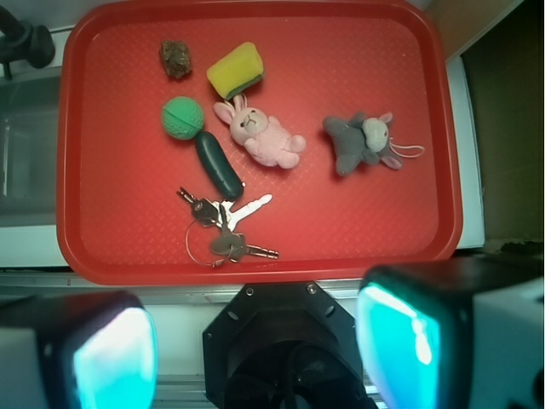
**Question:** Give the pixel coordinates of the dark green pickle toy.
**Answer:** x=220, y=163

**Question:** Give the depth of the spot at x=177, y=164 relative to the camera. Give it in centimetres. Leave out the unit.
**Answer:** 28.8

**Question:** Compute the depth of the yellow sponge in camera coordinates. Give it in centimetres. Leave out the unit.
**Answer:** 26.6

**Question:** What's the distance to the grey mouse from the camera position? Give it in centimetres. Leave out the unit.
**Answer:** 27.7

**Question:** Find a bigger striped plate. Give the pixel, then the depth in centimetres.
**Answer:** no bigger striped plate in this image

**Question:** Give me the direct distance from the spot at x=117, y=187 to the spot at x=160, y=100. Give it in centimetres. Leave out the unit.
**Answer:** 10.1

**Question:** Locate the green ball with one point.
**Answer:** x=182, y=117

